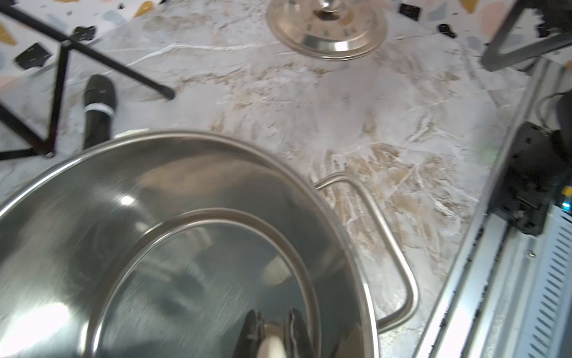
distance the spot at pixel (335, 75) and the spot at pixel (378, 88)
(A) 84 mm
(B) 59 mm
Answer: A
distance the spot at pixel (363, 156) and the spot at pixel (203, 142)
(A) 283 mm
(B) 468 mm
(C) 773 mm
(D) 171 mm
Answer: A
distance the spot at pixel (289, 61) and the spot at pixel (175, 126)
(A) 250 mm
(B) 152 mm
Answer: A
For this photo, is the spot at pixel (363, 156) or the spot at pixel (378, 88) closer to the camera?
(A) the spot at pixel (378, 88)
(B) the spot at pixel (363, 156)
Answer: B
